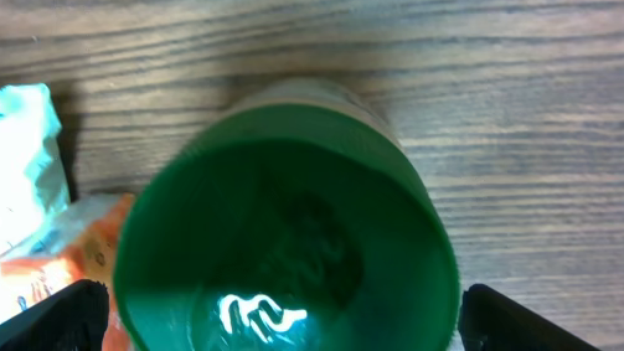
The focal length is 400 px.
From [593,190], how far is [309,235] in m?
0.13

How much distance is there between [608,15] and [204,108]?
0.462 ft

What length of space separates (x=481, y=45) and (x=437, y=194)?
2.19 inches

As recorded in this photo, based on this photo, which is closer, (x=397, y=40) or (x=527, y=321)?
(x=527, y=321)

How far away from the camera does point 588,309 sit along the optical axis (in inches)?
6.72

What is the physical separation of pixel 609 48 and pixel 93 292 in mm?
170

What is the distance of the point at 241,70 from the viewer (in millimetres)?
144

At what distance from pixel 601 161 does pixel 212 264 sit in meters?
0.15

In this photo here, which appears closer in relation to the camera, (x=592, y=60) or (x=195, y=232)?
(x=195, y=232)

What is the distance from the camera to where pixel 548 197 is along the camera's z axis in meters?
0.16

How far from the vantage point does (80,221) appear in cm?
13.8

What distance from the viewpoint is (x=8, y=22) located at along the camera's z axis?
141 millimetres

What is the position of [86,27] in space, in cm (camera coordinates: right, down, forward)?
(-8.4, -5.5, 14.1)

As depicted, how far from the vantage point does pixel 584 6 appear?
5.26 inches

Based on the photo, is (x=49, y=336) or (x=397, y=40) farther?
(x=397, y=40)

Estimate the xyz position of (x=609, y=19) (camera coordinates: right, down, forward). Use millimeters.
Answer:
(97, -51, 135)

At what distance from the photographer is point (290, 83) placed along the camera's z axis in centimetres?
13.7

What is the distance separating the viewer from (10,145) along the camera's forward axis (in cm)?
12.6

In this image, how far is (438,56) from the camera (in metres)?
0.14

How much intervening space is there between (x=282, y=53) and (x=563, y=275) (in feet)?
0.46

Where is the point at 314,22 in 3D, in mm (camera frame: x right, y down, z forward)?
(1, -53, 138)
